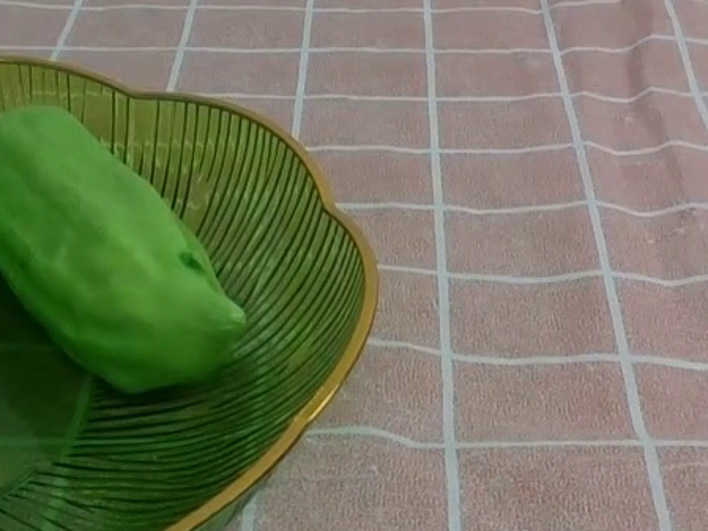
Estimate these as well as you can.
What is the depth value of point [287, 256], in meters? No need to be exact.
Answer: 0.37 m
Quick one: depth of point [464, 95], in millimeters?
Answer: 515 mm
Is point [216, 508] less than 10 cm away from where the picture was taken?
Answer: nope
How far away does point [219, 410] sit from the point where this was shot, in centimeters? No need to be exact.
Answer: 35 cm
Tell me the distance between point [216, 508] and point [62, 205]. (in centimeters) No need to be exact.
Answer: 11 cm
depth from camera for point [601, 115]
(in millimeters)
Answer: 503 mm
